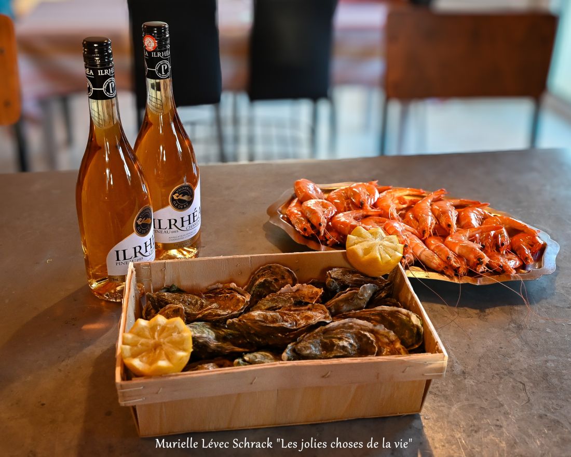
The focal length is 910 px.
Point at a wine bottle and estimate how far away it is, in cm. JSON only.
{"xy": [109, 185], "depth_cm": 99.3}
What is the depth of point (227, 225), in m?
1.192
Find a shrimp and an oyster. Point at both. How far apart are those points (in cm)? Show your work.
Shrimp: at (416, 248), depth ≈ 106.3 cm
Oyster: at (345, 341), depth ≈ 84.3 cm
Gap across the image ≈ 12.6 cm
Depth gap = 106.3 - 84.3 = 22.0 cm
Distance = sqrt(gap across the image^2 + depth gap^2) = sqrt(12.6^2 + 22.0^2) = 25.4 cm
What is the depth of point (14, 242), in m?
1.138
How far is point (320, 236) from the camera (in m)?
1.087
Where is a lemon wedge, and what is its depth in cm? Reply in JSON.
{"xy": [157, 346], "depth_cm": 80.8}
